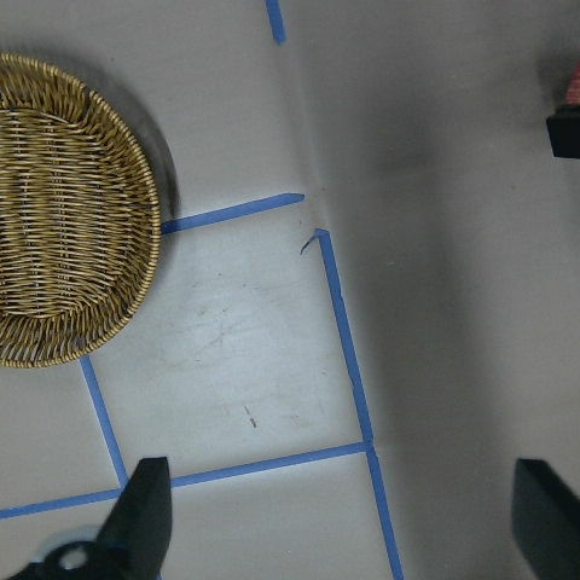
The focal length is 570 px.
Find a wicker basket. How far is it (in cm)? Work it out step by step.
Pixel: (5, 133)
Edge pixels: (27, 58), (27, 366)
Size in the image = 366 - 58 = 308 px
Actual size ~ 24.3 cm
Depth = focal length * actual size / size in the image = 570 * 24.3 / 308 = 45.0 cm
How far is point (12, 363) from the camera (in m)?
0.472
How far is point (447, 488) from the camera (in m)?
0.525
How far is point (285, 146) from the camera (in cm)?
45.8
